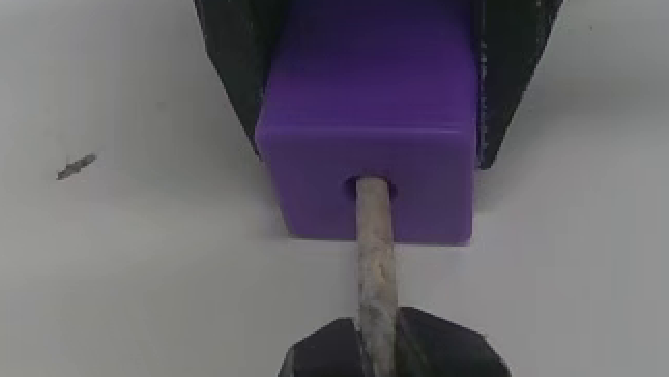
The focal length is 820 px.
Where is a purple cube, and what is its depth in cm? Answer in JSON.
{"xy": [371, 104], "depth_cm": 10.4}
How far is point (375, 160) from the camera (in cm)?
10.6
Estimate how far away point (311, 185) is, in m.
0.114
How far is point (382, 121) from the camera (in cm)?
10.2
